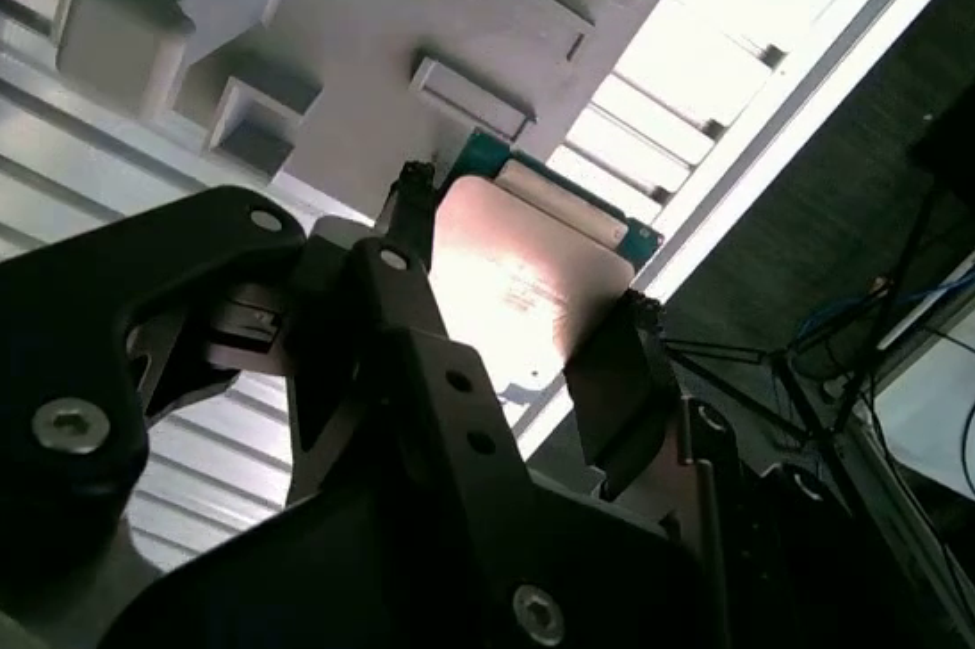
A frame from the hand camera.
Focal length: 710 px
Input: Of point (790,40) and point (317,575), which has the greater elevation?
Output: point (317,575)
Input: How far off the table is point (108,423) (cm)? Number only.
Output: 28.4
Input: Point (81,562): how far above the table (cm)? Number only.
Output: 29.3
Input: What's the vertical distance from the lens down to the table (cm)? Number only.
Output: 33.1
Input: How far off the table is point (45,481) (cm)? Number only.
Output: 29.2
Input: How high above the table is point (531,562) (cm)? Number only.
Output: 28.9
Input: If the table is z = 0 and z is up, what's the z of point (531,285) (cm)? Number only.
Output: 20.8
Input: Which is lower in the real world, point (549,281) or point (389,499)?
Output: point (549,281)
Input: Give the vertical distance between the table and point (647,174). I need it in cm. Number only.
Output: 0.0
